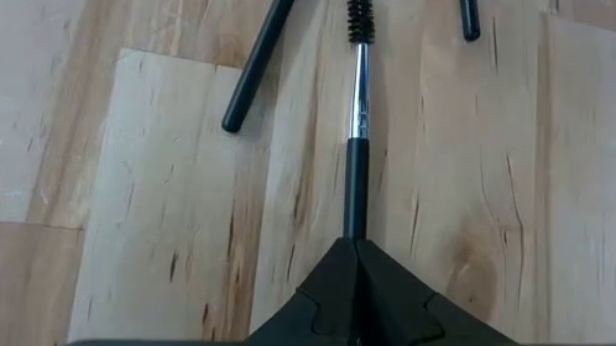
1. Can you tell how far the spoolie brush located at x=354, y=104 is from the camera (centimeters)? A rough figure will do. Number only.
9
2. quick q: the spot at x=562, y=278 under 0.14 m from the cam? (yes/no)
yes
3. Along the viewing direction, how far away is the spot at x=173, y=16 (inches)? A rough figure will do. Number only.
4
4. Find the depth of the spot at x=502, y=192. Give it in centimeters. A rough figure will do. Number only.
10
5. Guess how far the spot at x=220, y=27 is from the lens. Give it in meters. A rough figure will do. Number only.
0.09
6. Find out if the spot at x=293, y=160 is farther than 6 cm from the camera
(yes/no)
yes
